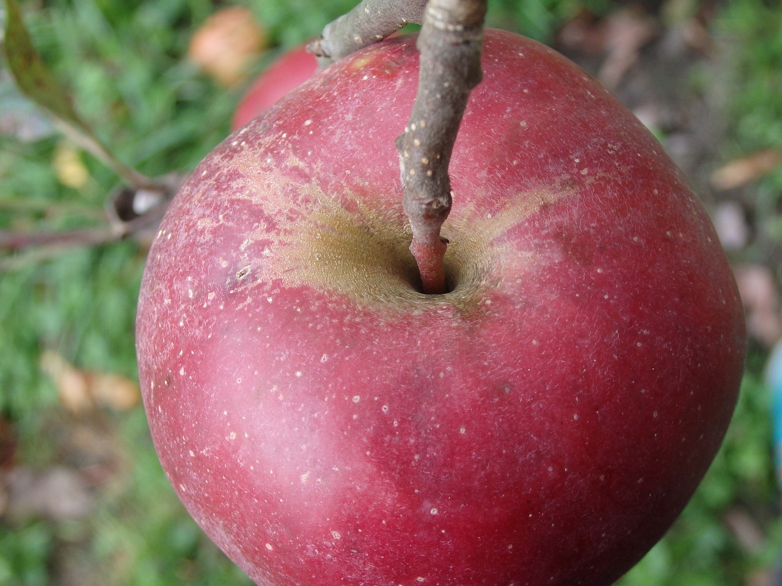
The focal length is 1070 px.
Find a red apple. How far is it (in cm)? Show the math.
Location: (274, 83)
Opposite edges: (231, 123), (310, 53)
Apparent span = sqrt((310 - 231)^2 + (123 - 53)^2) = 106 px
Real span: about 2.6 cm
Distance from the camera = focal length * real span / apparent span = 1070 * 2.6 / 106 = 26.2 cm
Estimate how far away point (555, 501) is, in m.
0.183
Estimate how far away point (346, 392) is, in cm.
18.1
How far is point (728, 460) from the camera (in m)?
0.303
